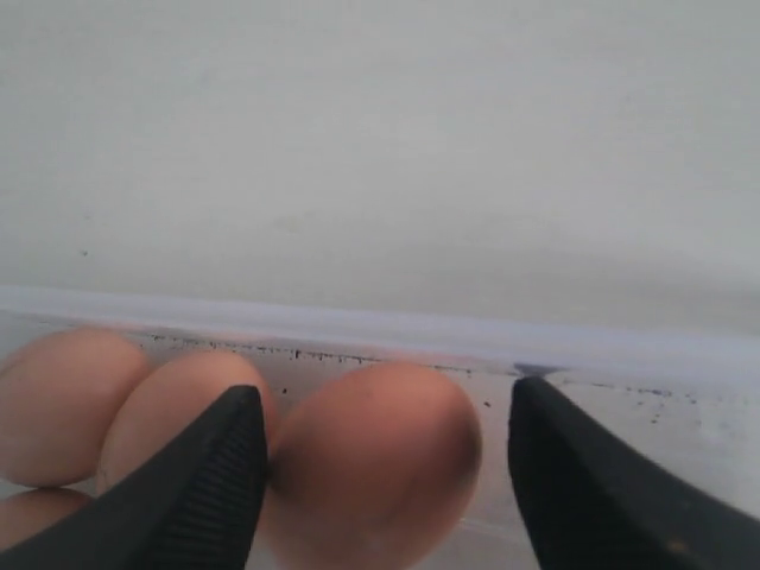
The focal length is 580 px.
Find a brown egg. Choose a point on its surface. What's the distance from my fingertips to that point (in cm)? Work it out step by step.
Where the fingertips would meet: pixel (385, 426), depth ≈ 12.0 cm
Brown egg: pixel (67, 382), depth ≈ 15.5 cm
Ahead = object depth - fingertip depth = 15.5 - 12.0 = 3.5 cm
Right of the fingertips ≈ -8.3 cm
Down from the fingertips ≈ -0.2 cm
Distance = √(ahead² + right² + down²) = √(3.5² + (-8.3)² + (-0.2)²) = 9.0 cm
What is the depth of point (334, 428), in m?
0.116
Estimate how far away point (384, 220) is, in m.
0.177
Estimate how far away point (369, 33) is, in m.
0.194
